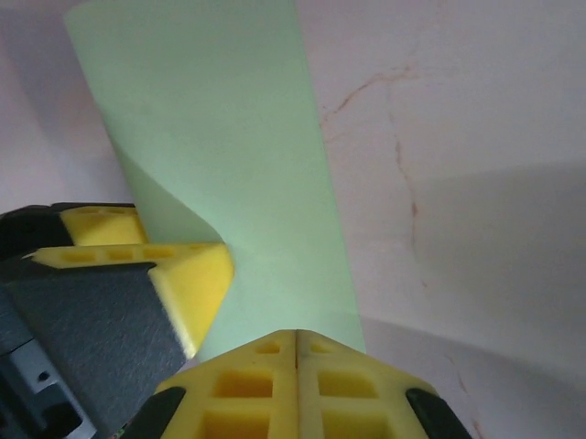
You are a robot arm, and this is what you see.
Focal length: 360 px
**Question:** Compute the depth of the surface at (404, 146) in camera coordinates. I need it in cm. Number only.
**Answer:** 9.1

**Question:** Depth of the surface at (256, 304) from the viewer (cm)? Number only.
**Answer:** 16.2

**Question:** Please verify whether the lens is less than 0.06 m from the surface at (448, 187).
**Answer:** no

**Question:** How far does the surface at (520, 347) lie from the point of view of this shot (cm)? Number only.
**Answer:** 9.1

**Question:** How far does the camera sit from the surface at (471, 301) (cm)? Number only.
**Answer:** 9.5

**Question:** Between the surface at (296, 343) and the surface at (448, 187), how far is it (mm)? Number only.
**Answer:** 52

